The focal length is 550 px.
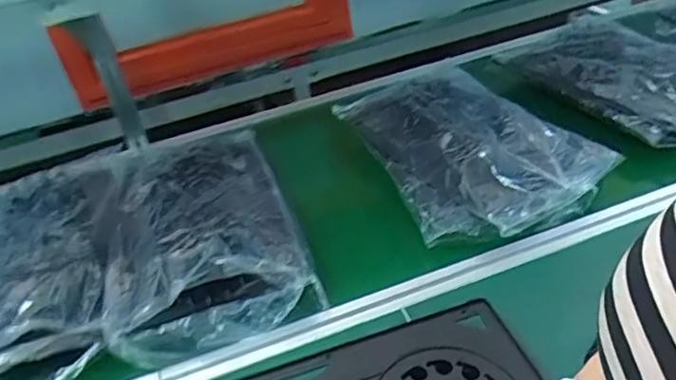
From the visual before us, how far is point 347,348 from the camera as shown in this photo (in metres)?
0.624

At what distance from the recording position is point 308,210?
141.3 centimetres

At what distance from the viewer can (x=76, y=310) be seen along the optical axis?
70.7 centimetres

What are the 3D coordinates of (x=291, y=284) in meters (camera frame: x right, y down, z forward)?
(-0.062, 0.124, 0.717)

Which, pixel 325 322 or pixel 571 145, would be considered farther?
pixel 571 145

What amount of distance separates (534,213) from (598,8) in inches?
37.42

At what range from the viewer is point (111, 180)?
93.4 cm

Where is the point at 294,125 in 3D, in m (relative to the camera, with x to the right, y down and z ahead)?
(-0.096, -0.143, 1.217)

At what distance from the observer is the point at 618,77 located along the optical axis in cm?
96.4

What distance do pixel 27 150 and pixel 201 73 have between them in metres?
0.430

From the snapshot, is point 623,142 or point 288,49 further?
point 288,49

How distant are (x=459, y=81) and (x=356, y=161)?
368 mm

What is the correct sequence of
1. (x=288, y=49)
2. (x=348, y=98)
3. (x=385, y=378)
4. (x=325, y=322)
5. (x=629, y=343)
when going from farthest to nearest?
(x=288, y=49) → (x=348, y=98) → (x=325, y=322) → (x=385, y=378) → (x=629, y=343)

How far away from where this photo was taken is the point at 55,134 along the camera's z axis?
1.232 meters

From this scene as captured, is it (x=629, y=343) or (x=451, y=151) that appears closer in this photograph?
(x=629, y=343)

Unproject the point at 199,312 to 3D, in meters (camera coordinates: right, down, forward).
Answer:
(-0.181, 0.160, 0.715)

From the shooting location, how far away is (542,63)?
1.078 metres

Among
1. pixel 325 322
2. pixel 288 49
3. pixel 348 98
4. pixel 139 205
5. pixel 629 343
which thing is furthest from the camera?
pixel 288 49

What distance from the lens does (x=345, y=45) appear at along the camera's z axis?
139.7 cm

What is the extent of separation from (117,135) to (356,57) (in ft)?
2.068

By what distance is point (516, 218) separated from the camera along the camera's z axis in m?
0.775

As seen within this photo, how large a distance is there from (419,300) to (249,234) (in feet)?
0.827

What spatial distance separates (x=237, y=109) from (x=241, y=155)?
455mm
